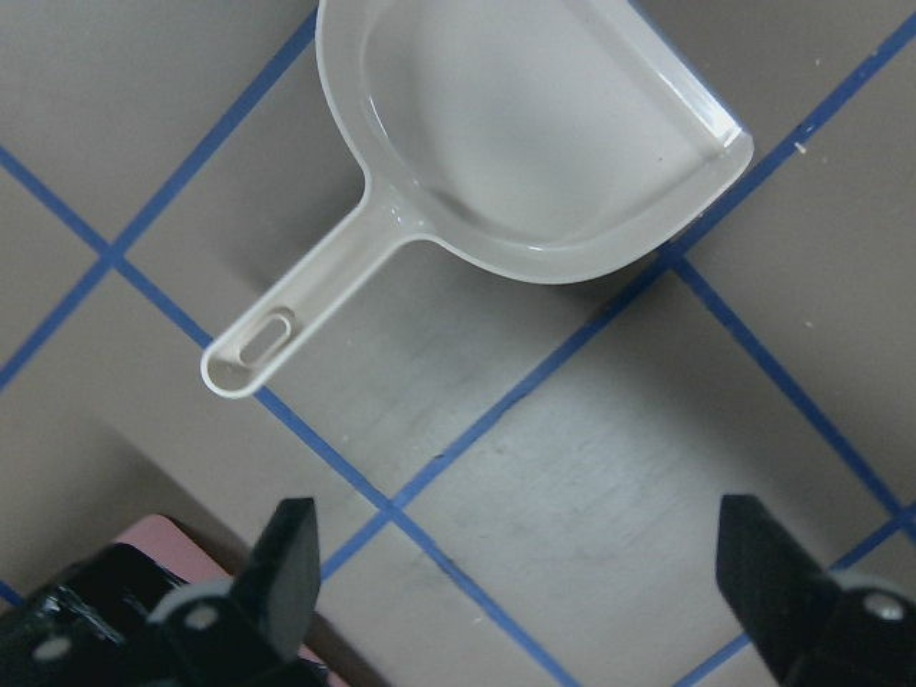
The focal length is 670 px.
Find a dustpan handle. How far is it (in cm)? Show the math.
Position in the image: (249, 351)
Opposite edges: (211, 388), (397, 213)
Apparent size = √((397 - 211)² + (388 - 213)²) = 255 px
Actual size ≈ 12.5 cm
Distance from the camera = focal length · actual size / apparent size = 670 · 12.5 / 255 = 32.8 cm
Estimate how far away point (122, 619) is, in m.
0.349
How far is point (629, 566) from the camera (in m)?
0.445
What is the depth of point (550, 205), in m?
0.389
